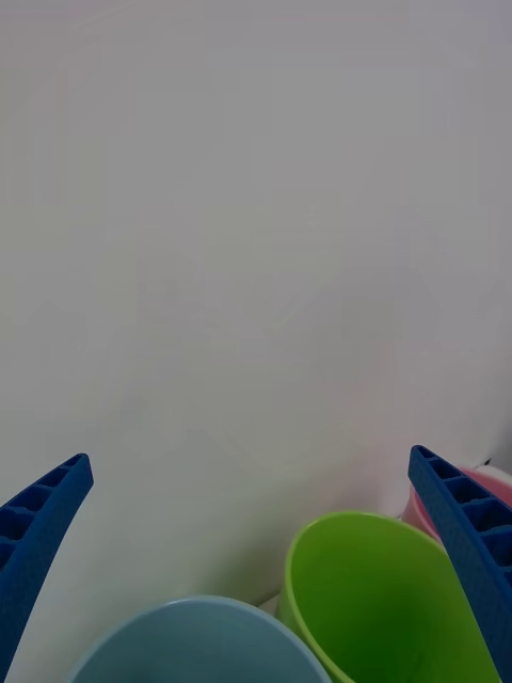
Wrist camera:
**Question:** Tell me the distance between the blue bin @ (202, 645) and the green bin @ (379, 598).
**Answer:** 7.8 inches

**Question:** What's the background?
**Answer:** A plain, pale wall-like surface

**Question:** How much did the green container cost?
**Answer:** I can't tell its price from the photo.

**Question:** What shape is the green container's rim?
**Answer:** Round

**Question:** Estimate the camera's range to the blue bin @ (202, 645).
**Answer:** 12.2 inches

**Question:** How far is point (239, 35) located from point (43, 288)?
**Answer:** 7.9 inches

